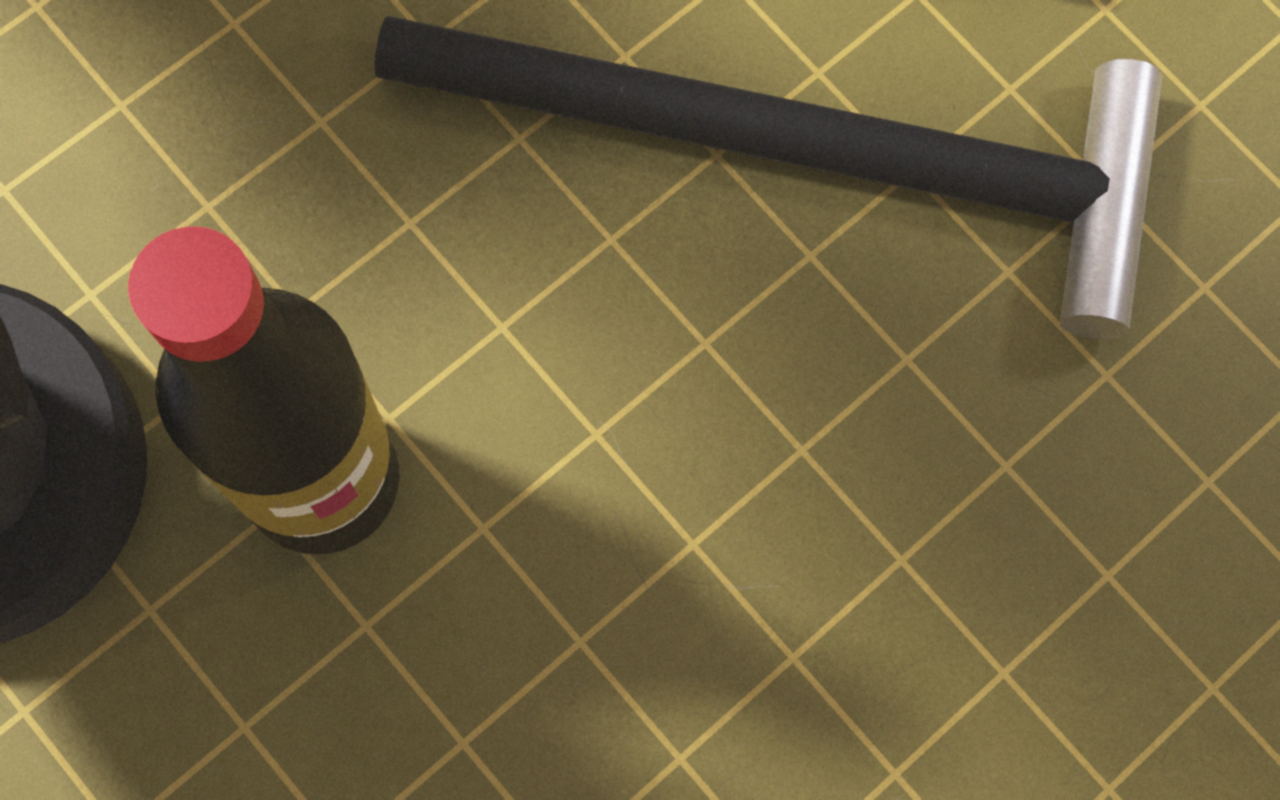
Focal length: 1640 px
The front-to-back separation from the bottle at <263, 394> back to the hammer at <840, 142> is 0.192 m.
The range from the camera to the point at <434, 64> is 0.647 m.
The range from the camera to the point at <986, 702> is 0.618 m.
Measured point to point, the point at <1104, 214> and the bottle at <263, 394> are 0.350 m apart.
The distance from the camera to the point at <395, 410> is 0.635 m.
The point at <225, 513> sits 0.621 m from the camera.
